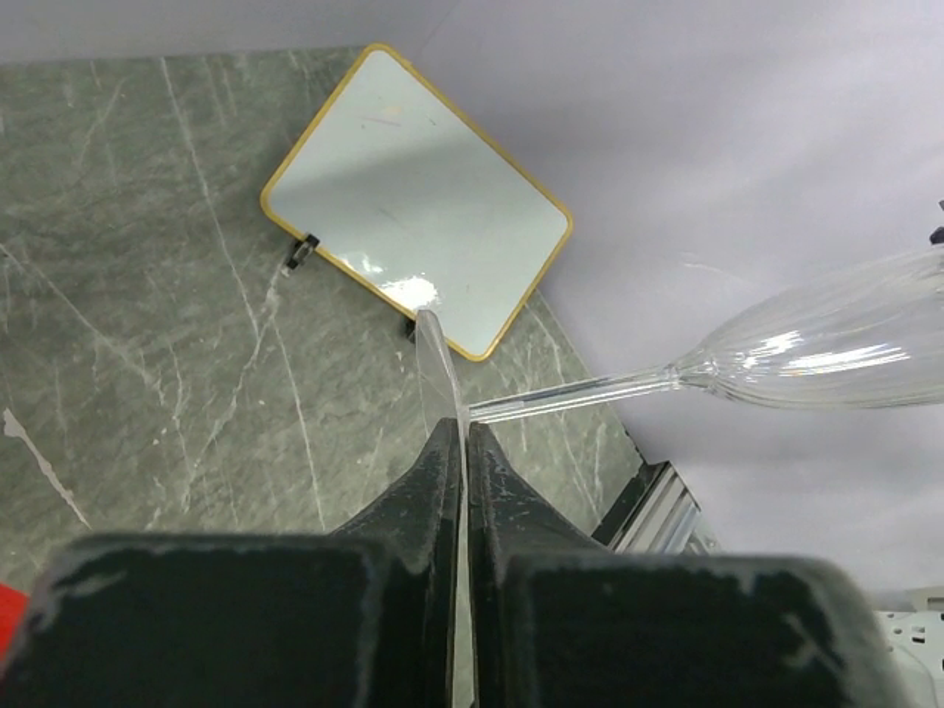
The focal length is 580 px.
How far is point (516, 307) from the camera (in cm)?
68.0
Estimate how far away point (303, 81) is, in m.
0.687
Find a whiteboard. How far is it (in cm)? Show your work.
Position in the image: (415, 202)
Endpoints: (313, 121), (536, 282)
Span in pixels = sqrt((536 - 313)^2 + (282 - 121)^2) = 275 px
Real span ≈ 29.7 cm
Distance from the camera = focal length * real span / span in pixels = 580 * 29.7 / 275 = 62.6 cm
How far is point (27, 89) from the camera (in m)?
0.488
